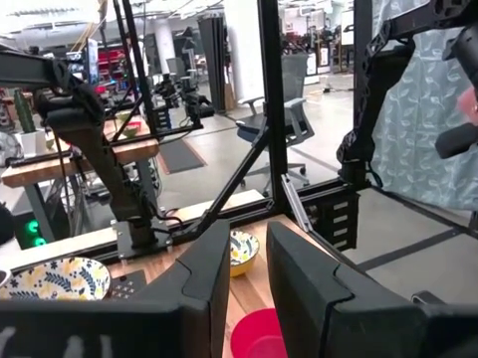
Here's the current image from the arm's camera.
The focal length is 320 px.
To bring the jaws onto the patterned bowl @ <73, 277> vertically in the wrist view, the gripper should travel 17.5 centimetres down.
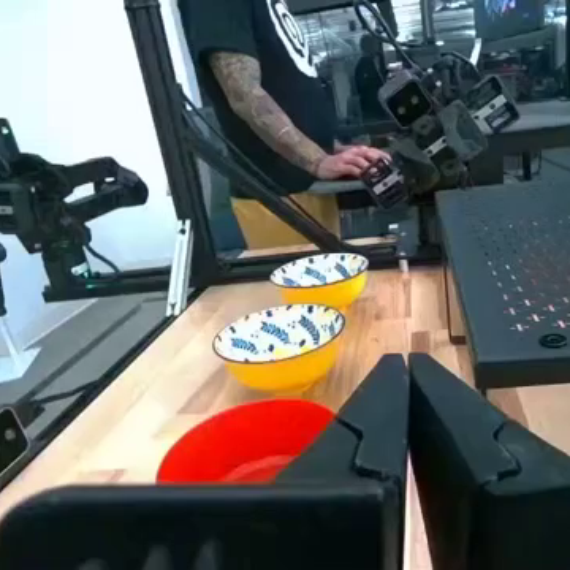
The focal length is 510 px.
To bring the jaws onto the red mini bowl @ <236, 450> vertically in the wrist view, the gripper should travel 18.7 centimetres down.
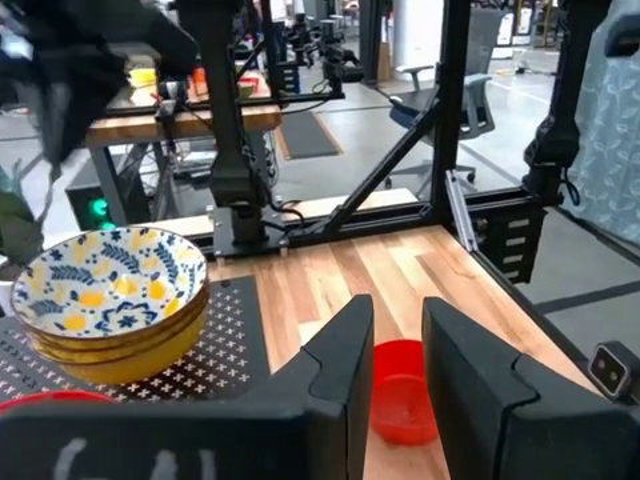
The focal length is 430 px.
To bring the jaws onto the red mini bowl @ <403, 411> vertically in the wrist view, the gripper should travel 28.3 centimetres down.
